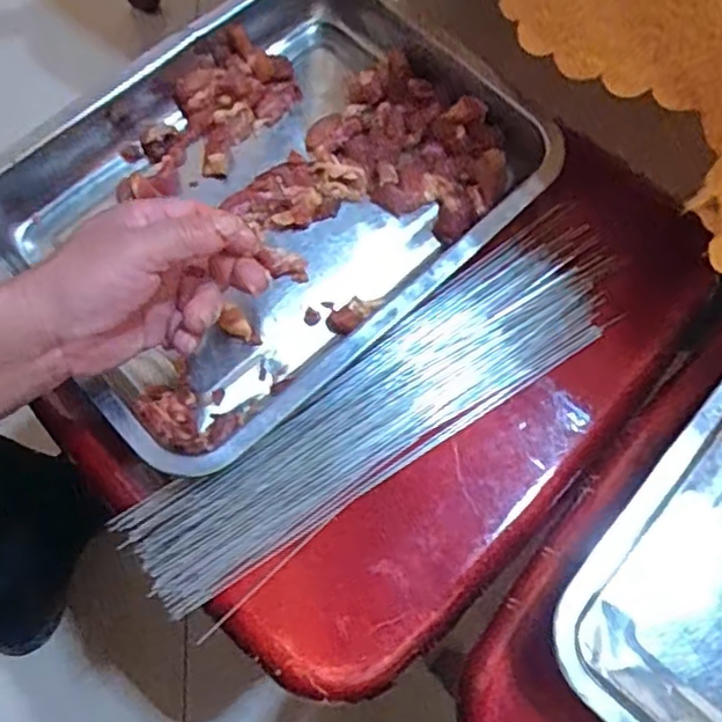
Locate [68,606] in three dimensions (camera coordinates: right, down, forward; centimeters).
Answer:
(-32.7, 27.5, 76.6)

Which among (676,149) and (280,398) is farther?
(676,149)

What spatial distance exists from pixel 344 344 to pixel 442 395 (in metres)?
0.074

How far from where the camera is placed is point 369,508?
1.412 ft

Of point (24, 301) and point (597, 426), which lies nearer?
point (24, 301)

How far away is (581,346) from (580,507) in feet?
0.351

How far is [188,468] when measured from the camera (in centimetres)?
40.1

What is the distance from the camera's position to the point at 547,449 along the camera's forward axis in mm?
454

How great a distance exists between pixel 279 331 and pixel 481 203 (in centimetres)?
17.0

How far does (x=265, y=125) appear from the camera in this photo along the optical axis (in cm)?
52.6

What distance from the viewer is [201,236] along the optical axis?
0.361 metres

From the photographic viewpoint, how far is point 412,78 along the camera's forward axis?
1.745 ft

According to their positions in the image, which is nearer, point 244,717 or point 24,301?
point 24,301

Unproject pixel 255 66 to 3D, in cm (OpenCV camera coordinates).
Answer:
(-8.0, -22.0, 53.6)

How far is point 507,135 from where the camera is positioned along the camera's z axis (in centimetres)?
50.8

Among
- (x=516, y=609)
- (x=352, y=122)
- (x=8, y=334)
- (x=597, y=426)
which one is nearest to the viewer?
(x=8, y=334)

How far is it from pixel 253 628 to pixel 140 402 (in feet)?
0.515

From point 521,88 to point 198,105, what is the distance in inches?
9.16

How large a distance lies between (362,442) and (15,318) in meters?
0.210

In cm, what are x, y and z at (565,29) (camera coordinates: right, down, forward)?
(13.0, -21.2, 46.9)

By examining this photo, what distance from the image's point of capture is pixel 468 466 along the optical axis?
0.448 metres

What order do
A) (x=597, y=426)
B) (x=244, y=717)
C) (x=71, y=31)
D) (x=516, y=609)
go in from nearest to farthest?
(x=516, y=609)
(x=597, y=426)
(x=244, y=717)
(x=71, y=31)

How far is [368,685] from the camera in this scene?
399 millimetres
